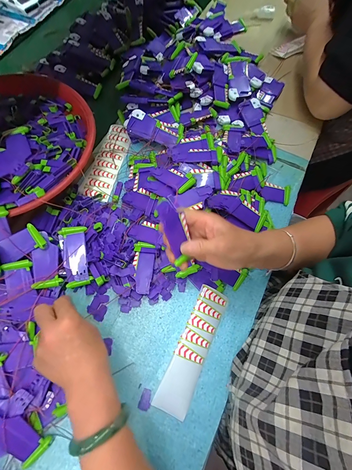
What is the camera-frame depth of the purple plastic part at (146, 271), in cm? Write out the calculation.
Edges: (145, 242), (145, 295)
True span across the line of sight ≈ 9.1 cm
Apparent span = 295 - 242 = 53 px
Focal length ≈ 230 px
Distance from the camera = focal length × true span / apparent span = 230 × 9.1 / 53 = 39.5 cm
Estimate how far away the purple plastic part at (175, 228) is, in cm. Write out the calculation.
Edges: (165, 199), (186, 261)
True span across the line of sight ≈ 8.5 cm
Apparent span = √((186 - 165)² + (261 - 199)²) = 65 px
Distance from the camera = focal length × true span / apparent span = 230 × 8.5 / 65 = 30.1 cm
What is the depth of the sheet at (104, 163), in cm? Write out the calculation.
Edges: (120, 125), (92, 197)
True span across the line of sight ≈ 16.5 cm
Apparent span = √((120 - 92)² + (197 - 125)²) = 77 px
Distance from the camera = focal length × true span / apparent span = 230 × 16.5 / 77 = 49.3 cm
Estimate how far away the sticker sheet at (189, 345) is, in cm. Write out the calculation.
Edges: (219, 292), (166, 413)
True span across the line of sight ≈ 21.2 cm
Apparent span = √((219 - 166)² + (413 - 292)²) = 132 px
Distance from the camera = focal length × true span / apparent span = 230 × 21.2 / 132 = 36.9 cm
